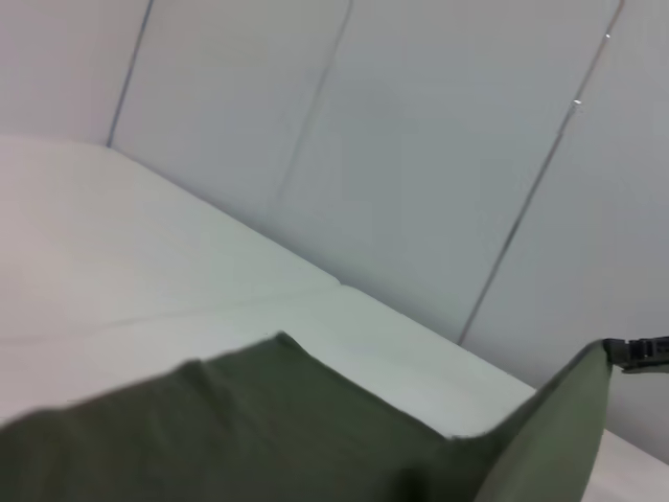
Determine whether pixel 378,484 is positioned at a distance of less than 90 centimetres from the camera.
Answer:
Yes.
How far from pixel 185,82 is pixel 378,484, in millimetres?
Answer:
Approx. 917 millimetres.
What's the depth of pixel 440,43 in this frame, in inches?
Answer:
Approx. 39.1 inches.
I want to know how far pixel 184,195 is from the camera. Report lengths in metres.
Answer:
Approx. 1.173 metres.
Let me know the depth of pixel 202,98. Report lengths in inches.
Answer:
Approx. 46.9 inches.
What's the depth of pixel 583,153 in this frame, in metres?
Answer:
Approx. 0.912 metres.
